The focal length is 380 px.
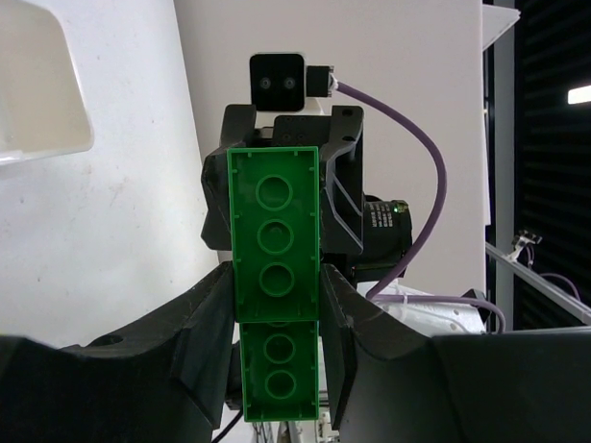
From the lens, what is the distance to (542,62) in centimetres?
326.9

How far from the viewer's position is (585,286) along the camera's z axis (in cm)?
330.9

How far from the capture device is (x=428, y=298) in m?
0.39

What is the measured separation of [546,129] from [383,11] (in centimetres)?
349.2

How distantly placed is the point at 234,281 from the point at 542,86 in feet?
13.35

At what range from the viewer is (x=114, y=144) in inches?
16.78

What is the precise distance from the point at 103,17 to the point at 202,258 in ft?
1.26

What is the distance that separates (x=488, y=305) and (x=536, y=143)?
3899mm

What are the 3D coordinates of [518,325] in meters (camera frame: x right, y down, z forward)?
(2.523, 1.175, 4.173)

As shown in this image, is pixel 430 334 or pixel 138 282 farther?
pixel 138 282

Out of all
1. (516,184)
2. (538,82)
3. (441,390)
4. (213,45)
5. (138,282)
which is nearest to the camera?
(441,390)

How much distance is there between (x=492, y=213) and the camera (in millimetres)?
3985

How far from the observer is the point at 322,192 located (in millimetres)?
167

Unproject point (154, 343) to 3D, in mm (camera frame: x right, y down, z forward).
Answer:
(-27, 23, 71)

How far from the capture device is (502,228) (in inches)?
158.18

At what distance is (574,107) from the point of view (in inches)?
119.82

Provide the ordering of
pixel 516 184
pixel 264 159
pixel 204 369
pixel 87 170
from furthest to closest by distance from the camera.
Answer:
1. pixel 516 184
2. pixel 87 170
3. pixel 264 159
4. pixel 204 369

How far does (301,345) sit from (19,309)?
24.2 centimetres

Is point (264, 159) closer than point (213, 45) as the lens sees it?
Yes

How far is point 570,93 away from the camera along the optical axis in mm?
2916

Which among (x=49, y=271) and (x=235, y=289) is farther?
(x=49, y=271)

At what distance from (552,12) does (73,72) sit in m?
3.95

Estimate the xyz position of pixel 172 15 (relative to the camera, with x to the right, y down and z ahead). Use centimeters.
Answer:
(-20.8, -34.8, 63.9)
